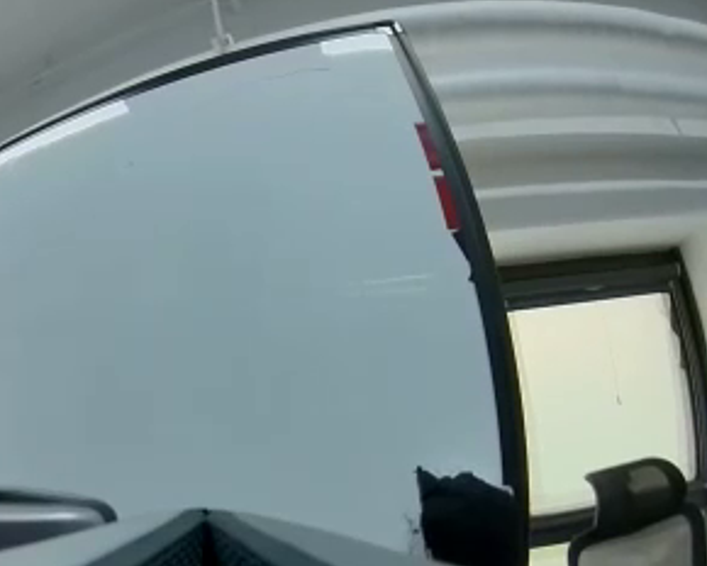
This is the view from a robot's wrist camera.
How far does the camera sit from the spot at (242, 437)?
Answer: It's roughly 284 mm from the lens.
At which pixel can you see the whiteboard, and how far away, in millimeters?
Answer: (157, 320), 322 mm
